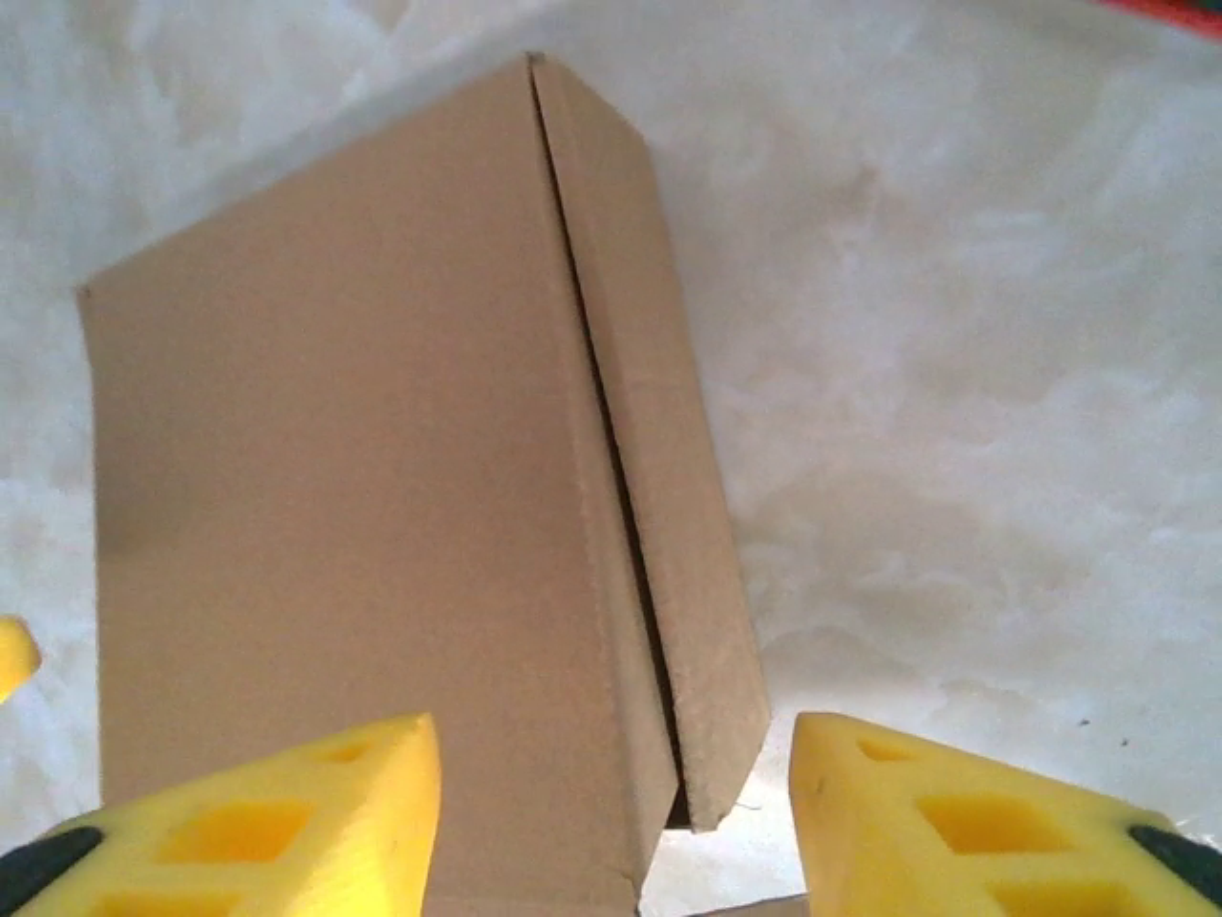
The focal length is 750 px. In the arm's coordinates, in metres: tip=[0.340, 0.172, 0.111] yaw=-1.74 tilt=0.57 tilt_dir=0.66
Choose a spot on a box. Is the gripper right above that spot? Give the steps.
Box: at (409, 469)
Going straight down, the gripper lands at: (786, 581)
Error right in the picture ≈ -0.059 m
Error up in the picture ≈ 0.031 m
Picture right, in the arm's axes = (cos(yaw), sin(yaw)) = (cos(-1.74), sin(-1.74)) = (-0.168, -0.986)
Picture up, in the arm's axes = (-sin(yaw), cos(yaw)) = (0.986, -0.168)
Move = error right × picture right + error up × picture up = -0.059 × (-0.168, -0.986) + 0.031 × (0.986, -0.168) = (0.040, 0.053) m
Goal = tip + move = (0.340, 0.172) + (0.040, 0.053) = (0.380, 0.225) m
Distance to move = √(0.040² + 0.053²) = 0.066 m
Lined up (within 0.02 m)? 0.066 ≥ 0.02, so no
